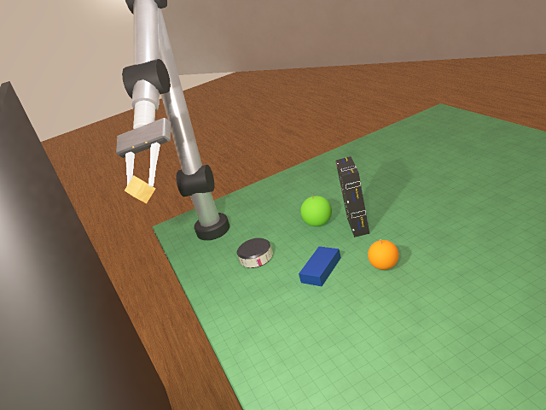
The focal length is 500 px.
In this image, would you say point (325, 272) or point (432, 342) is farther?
point (325, 272)

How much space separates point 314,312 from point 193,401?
0.88m

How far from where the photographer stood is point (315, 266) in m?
1.10

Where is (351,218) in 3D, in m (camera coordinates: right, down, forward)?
(0.187, 0.031, 1.182)

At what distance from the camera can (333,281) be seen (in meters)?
1.08

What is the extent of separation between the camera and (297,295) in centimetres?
107.5

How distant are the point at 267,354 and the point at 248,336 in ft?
0.23

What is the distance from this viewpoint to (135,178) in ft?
3.21

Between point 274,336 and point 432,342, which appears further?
point 274,336

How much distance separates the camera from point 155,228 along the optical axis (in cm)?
150.4

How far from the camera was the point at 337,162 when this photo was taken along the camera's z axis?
1.19m

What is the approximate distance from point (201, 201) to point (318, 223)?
1.039 feet

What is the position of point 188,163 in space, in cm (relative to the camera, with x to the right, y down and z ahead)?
(-21.7, -10.7, 128.5)

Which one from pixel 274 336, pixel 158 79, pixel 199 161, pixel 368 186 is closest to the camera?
pixel 274 336

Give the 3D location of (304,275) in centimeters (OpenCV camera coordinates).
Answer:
(7.0, 15.4, 108.8)

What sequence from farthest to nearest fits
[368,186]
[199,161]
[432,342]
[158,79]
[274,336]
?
1. [368,186]
2. [199,161]
3. [158,79]
4. [274,336]
5. [432,342]

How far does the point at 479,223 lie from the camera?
3.729 feet

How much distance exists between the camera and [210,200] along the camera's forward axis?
1.34m

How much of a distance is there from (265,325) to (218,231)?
1.315 ft

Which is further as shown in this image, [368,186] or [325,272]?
[368,186]

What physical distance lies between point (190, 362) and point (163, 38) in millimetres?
1177

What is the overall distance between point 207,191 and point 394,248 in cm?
51.6

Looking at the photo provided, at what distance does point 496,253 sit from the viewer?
103.4cm
